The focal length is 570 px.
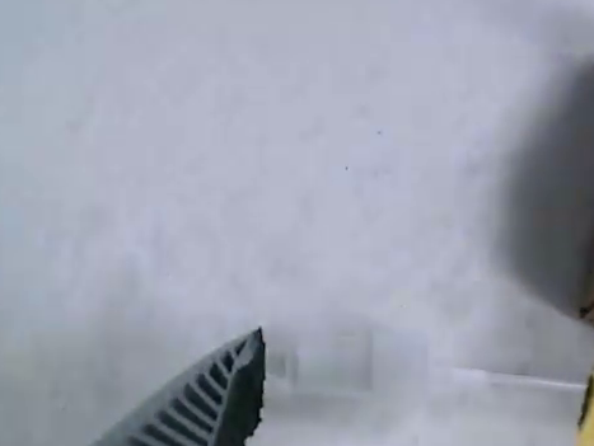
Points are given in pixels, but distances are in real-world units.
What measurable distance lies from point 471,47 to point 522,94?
0.034m

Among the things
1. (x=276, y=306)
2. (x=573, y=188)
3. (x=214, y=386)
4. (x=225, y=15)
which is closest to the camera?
(x=214, y=386)

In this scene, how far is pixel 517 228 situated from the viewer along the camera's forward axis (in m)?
0.216

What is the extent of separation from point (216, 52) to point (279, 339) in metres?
0.135

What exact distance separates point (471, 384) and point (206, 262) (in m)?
0.098

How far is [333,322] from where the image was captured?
0.193 metres

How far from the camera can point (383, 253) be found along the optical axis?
208mm

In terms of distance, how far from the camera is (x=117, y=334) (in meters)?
0.187

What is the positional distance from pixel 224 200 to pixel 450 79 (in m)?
0.117

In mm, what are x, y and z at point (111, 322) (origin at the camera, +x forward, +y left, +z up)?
(189, 61, -32)

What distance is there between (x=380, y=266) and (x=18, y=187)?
5.34 inches

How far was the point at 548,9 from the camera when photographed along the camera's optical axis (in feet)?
0.920

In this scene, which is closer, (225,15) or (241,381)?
(241,381)

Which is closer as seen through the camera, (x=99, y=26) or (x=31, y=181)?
(x=31, y=181)

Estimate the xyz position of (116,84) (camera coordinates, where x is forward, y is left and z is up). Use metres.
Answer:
(0.242, 0.075, 0.058)

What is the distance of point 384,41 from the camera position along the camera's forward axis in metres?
0.265

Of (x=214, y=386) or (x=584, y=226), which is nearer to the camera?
(x=214, y=386)

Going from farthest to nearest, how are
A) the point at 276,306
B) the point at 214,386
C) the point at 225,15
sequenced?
the point at 225,15, the point at 276,306, the point at 214,386

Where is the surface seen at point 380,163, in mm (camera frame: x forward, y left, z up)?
(229, -34, 24)

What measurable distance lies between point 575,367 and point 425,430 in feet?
0.186

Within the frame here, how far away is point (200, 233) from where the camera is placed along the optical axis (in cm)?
20.8

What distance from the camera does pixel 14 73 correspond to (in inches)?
9.55

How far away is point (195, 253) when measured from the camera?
0.204 meters
